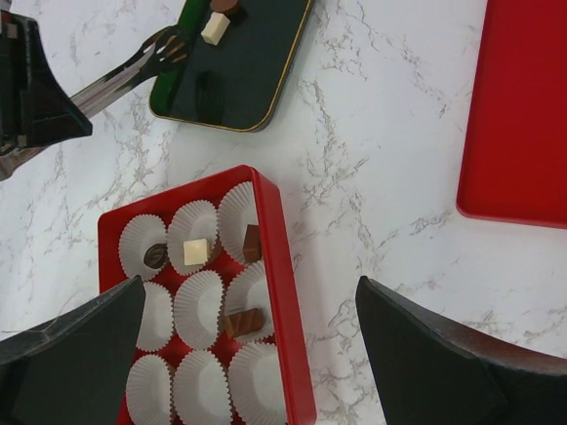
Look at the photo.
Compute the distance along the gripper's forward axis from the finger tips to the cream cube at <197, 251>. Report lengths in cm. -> 17.6 cm.
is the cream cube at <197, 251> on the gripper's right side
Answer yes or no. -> No.
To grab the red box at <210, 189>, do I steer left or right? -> Left.
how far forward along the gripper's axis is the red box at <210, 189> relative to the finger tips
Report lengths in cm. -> 21.7 cm.
